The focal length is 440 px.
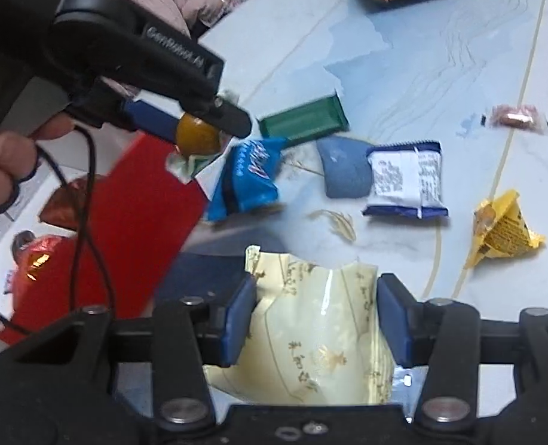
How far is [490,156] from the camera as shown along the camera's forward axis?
339mm

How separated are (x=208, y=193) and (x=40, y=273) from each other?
0.619 feet

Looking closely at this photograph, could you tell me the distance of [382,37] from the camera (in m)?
0.490

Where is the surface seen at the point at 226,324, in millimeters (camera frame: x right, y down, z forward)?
(-11, 24, 102)

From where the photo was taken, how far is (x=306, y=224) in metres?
0.360

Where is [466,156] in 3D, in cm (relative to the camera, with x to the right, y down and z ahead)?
(16.2, -5.4, 34.8)

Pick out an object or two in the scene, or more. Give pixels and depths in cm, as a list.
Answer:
- pale yellow snack bag [319,334]: 12.2 cm
- egg [197,135]: 26.1 cm

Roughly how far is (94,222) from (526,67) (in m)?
0.429

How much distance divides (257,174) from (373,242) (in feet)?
0.362

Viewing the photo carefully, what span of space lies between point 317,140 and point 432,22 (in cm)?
23.6

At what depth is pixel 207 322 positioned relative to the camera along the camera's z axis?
0.332 ft

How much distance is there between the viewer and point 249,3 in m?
0.662

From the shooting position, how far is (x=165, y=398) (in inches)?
2.51

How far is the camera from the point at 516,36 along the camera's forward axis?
422 millimetres

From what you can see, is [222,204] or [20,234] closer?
[222,204]

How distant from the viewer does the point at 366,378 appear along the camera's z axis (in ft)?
0.390

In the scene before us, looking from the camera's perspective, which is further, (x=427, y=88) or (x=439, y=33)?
(x=439, y=33)

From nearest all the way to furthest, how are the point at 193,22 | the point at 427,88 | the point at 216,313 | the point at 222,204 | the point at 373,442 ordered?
1. the point at 373,442
2. the point at 216,313
3. the point at 222,204
4. the point at 427,88
5. the point at 193,22
